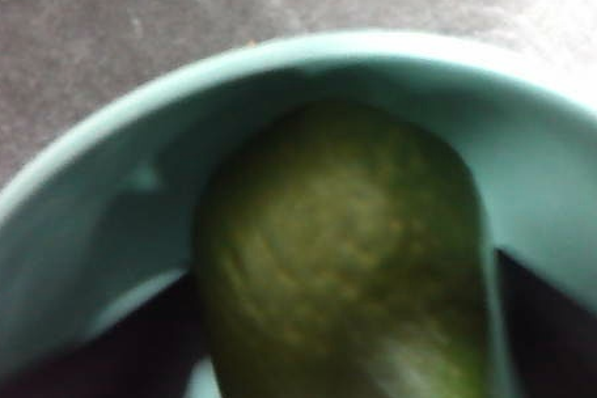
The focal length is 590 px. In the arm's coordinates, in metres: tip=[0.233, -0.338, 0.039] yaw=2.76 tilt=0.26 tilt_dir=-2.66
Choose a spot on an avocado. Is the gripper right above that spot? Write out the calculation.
Avocado: pixel (344, 266)
Spot straight below the gripper: (361, 265)
Error right in the picture ≈ -0.009 m
Error up in the picture ≈ 0.014 m
Picture right, in the arm's axes = (cos(yaw), sin(yaw)) = (cos(2.76), sin(2.76)) = (-0.928, 0.372)
Picture up, in the arm's axes = (-sin(yaw), cos(yaw)) = (-0.372, -0.928)
Move = error right × picture right + error up × picture up = -0.009 × (-0.928, 0.372) + 0.014 × (-0.372, -0.928) = (0.003, -0.016) m
Target = tip + move = (0.233, -0.338) + (0.003, -0.016) = (0.236, -0.354) m
Distance to move = √(0.003² + (-0.016)²) = 0.016 m
Lined up (within 0.02 m)? 0.016 < 0.02, so yes
